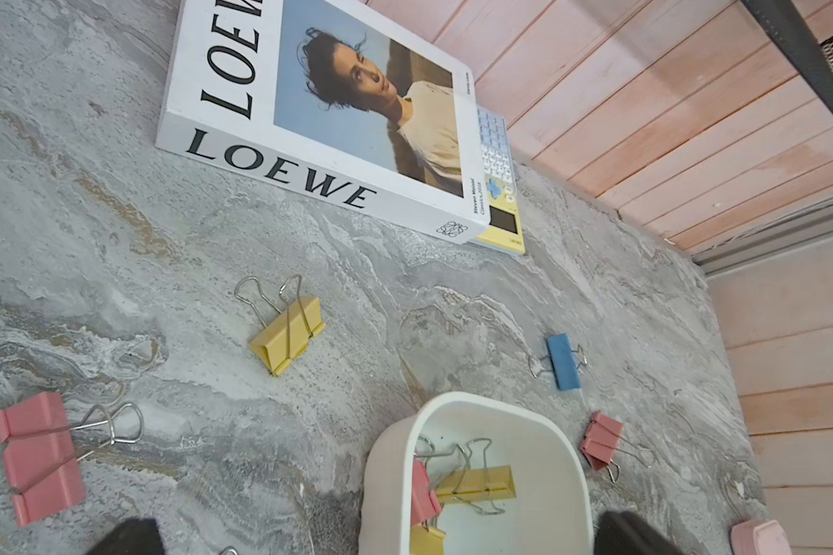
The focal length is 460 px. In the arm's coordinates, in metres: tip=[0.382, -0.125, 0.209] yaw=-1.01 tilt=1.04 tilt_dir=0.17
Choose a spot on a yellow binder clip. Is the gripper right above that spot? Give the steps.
Yellow binder clip: pixel (287, 335)
Where the gripper would land: (176, 521)
Offset right in the picture ≈ 0.045 m
Offset up in the picture ≈ 0.098 m
Picture right, in the arm's axes = (cos(yaw), sin(yaw)) = (cos(-1.01), sin(-1.01)) = (0.532, -0.847)
Picture up, in the arm's axes = (-sin(yaw), cos(yaw)) = (0.847, 0.532)
Move = offset right · picture right + offset up · picture up = 0.045 · (0.532, -0.847) + 0.098 · (0.847, 0.532) = (0.107, 0.014) m
Goal = tip + move = (0.382, -0.125) + (0.107, 0.014) = (0.489, -0.111) m
Length of the move = √(0.107² + 0.014²) = 0.108 m
Lined up (within 0.02 m)? 0.108 ≥ 0.02, so no
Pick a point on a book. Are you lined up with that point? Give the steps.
Book: pixel (314, 100)
Where the gripper would land: (176, 521)
Offset right in the picture ≈ 0.039 m
Offset up in the picture ≈ 0.256 m
Picture right, in the arm's axes = (cos(yaw), sin(yaw)) = (cos(-1.01), sin(-1.01)) = (0.532, -0.847)
Picture up, in the arm's axes = (-sin(yaw), cos(yaw)) = (0.847, 0.532)
Move = offset right · picture right + offset up · picture up = 0.039 · (0.532, -0.847) + 0.256 · (0.847, 0.532) = (0.238, 0.103) m
Goal = tip + move = (0.382, -0.125) + (0.238, 0.103) = (0.620, -0.022) m
Length of the move = √(0.238² + 0.103²) = 0.259 m
Lined up (within 0.02 m)? 0.259 ≥ 0.02, so no
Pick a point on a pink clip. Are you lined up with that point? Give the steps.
Pink clip: pixel (603, 435)
Where the gripper would land: (176, 521)
Offset right in the picture ≈ 0.370 m
Offset up in the picture ≈ 0.063 m
Picture right, in the arm's axes = (cos(yaw), sin(yaw)) = (cos(-1.01), sin(-1.01)) = (0.532, -0.847)
Picture up, in the arm's axes = (-sin(yaw), cos(yaw)) = (0.847, 0.532)
Move = offset right · picture right + offset up · picture up = 0.370 · (0.532, -0.847) + 0.063 · (0.847, 0.532) = (0.250, -0.280) m
Goal = tip + move = (0.382, -0.125) + (0.250, -0.280) = (0.632, -0.405) m
Length of the move = √(0.250² + (-0.280)²) = 0.375 m
Lined up (within 0.02 m)? 0.375 ≥ 0.02, so no
